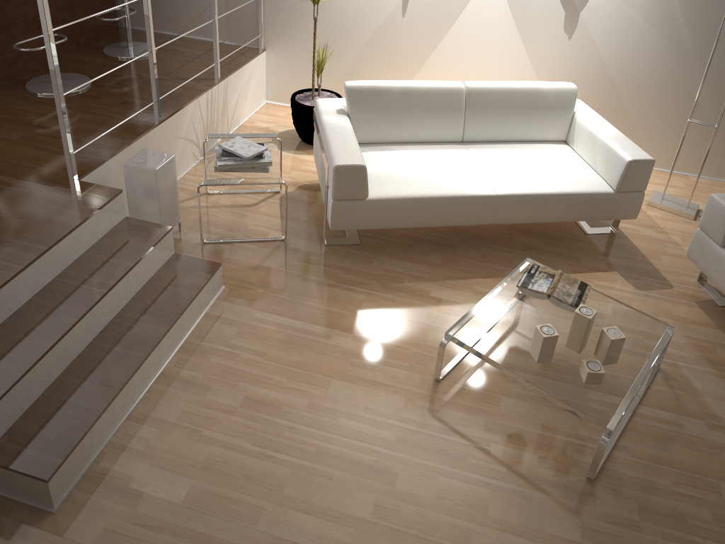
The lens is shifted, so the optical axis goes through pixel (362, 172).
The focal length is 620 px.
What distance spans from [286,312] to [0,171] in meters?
1.55

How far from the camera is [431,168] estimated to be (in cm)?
345

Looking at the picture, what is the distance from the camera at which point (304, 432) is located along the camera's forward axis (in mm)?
2356

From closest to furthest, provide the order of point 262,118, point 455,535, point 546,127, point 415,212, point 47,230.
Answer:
point 455,535 < point 47,230 < point 415,212 < point 546,127 < point 262,118

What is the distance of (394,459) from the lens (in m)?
2.28

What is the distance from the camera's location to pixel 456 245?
3520mm

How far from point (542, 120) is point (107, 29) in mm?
3485

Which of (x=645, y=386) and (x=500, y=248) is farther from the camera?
(x=500, y=248)

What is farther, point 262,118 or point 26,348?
point 262,118

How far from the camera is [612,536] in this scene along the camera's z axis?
6.83ft

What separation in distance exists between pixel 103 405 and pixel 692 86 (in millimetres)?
4024

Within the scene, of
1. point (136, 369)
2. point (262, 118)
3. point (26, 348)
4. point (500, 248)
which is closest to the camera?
point (26, 348)

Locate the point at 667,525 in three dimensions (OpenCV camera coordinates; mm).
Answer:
(1045, 1210, 2126)

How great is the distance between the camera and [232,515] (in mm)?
2054

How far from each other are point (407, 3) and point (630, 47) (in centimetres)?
157

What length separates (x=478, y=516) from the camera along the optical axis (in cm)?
211

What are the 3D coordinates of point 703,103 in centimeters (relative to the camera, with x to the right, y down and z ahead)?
(235, -47, 427)

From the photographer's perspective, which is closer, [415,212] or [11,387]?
[11,387]

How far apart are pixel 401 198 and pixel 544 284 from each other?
0.83 m

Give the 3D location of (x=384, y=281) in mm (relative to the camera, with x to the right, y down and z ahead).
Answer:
(115, 559, 3189)

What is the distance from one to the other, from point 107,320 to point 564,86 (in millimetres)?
2875

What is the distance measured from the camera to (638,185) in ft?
11.2

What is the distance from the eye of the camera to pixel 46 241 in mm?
2545
